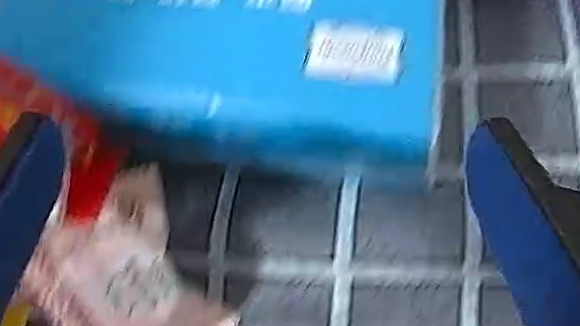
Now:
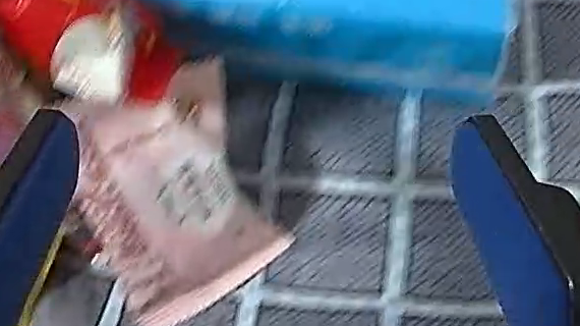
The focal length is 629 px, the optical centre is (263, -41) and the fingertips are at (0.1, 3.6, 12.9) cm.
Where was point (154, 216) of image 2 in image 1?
[104, 310]
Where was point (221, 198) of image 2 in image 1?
[165, 290]
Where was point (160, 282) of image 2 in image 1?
out of view
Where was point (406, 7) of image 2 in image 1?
[332, 118]
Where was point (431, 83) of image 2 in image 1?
[367, 172]
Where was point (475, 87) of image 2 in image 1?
[408, 178]
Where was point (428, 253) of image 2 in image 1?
out of view
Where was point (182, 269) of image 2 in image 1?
out of view
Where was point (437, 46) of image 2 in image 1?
[363, 151]
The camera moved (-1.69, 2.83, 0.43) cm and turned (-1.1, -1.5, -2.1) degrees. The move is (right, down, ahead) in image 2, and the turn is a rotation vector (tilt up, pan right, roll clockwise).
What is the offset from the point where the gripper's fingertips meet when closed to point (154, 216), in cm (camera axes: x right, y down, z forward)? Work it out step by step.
Match in image 1: (104, 310)
Lens distortion: too large to triangulate
Depth ≈ 16.1 cm
Right of the camera ≈ -3.0 cm
Down from the camera ≈ 7.1 cm
Offset = (right, down, depth) − fingertips = (-3.0, 7.1, 16.1) − (0.1, 3.6, 12.9) = (-3.1, 3.5, 3.2) cm
Between the fingers? no
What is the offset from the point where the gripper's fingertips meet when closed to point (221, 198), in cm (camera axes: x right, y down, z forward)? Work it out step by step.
Match in image 1: (165, 290)
Lens distortion: too large to triangulate
Depth ≈ 16.7 cm
Right of the camera ≈ -1.2 cm
Down from the camera ≈ 6.7 cm
Offset = (right, down, depth) − fingertips = (-1.2, 6.7, 16.7) − (0.1, 3.6, 12.9) = (-1.3, 3.1, 3.8) cm
Between the fingers? no
